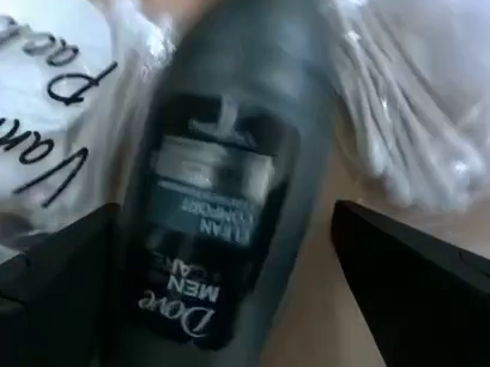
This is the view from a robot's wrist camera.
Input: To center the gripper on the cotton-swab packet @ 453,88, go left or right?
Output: With the gripper as reference, the cotton-swab packet @ 453,88 sits to the right.
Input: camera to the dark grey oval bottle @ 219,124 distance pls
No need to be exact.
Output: Measured from the camera, the dark grey oval bottle @ 219,124 is 8cm away.
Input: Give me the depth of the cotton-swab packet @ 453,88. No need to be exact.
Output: Measured from the camera, the cotton-swab packet @ 453,88 is 11cm away.
